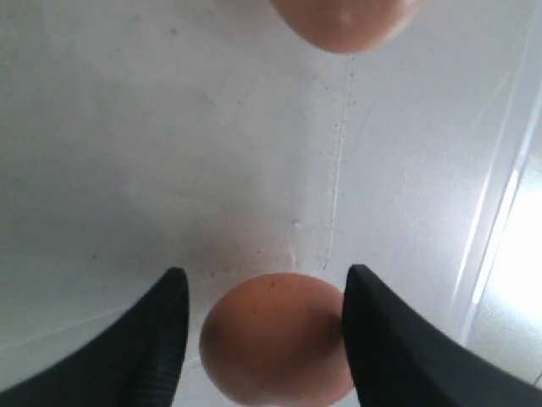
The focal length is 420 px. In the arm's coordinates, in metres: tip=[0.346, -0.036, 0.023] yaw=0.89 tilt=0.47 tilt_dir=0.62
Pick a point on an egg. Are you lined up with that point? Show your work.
Egg: at (275, 348)
Spot straight below the gripper: (267, 297)
Offset right in the image ≈ -0.004 m
Offset up in the image ≈ -0.003 m
Image right, in the arm's axes = (cos(yaw), sin(yaw)) = (cos(0.89), sin(0.89)) = (0.629, 0.777)
Image up, in the arm's axes = (-sin(yaw), cos(yaw)) = (-0.777, 0.629)
Move = offset right · image right + offset up · image up = -0.004 · (0.629, 0.777) + (-0.003) · (-0.777, 0.629) = (0.000, -0.005) m
New position = tip + move = (0.346, -0.036) + (0.000, -0.005) = (0.346, -0.041) m
Length of the move = √(0.000² + (-0.005)²) = 0.005 m
Lined up (within 0.02 m)? 0.005 < 0.02, so yes
